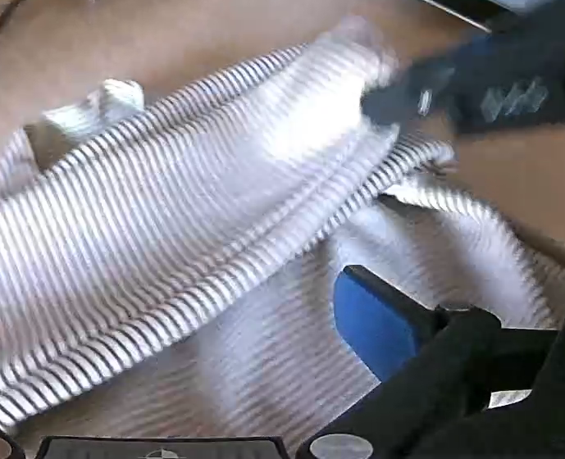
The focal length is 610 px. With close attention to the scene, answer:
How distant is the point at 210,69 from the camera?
1.236 ft

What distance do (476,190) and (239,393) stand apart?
0.519 feet

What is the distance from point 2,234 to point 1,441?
0.603ft

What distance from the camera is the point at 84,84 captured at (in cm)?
36.6

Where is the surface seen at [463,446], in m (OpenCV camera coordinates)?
(0.022, 0.026, 0.067)

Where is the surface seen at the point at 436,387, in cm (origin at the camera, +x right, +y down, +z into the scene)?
(2.2, 2.2, 8.3)

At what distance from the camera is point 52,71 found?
1.219ft

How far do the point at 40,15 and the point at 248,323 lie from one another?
1.006 ft

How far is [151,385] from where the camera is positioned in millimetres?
222

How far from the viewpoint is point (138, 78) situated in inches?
14.58

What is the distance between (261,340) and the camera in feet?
0.778

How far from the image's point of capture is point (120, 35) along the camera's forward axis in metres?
0.400

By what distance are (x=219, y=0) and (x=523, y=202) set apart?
0.270 metres

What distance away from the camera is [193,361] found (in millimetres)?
230

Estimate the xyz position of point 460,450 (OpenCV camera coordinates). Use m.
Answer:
(0.021, 0.026, 0.067)

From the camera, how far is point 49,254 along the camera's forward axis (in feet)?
0.752
